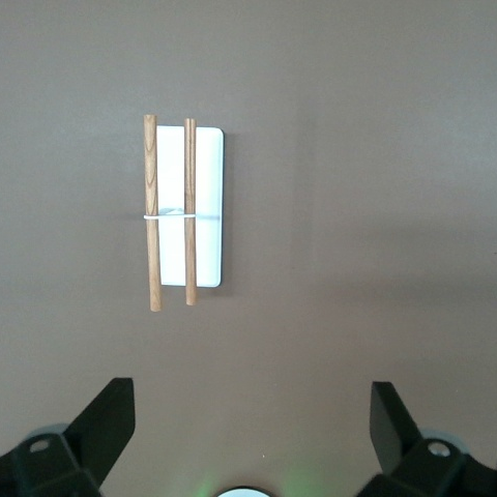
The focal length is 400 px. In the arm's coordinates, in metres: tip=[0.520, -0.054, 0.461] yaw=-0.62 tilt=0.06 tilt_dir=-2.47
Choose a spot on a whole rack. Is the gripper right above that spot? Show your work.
Whole rack: pixel (184, 213)
Spot straight below the gripper: (277, 248)
Gap right in the image: about -0.114 m
Gap up in the image: about 0.062 m
Image right, in the arm's axes = (cos(yaw), sin(yaw)) = (cos(-0.62), sin(-0.62)) = (0.814, -0.581)
Image up, in the arm's axes = (-sin(yaw), cos(yaw)) = (0.581, 0.814)
Move = gap right * image right + gap up * image up = -0.114 * (0.814, -0.581) + 0.062 * (0.581, 0.814) = (-0.057, 0.117) m
Goal = tip + move = (0.520, -0.054) + (-0.057, 0.117) = (0.463, 0.063) m
Distance to move = sqrt((-0.057)^2 + 0.117^2) = 0.130 m
Lined up (within 0.02 m)? 0.130 >= 0.02, so no
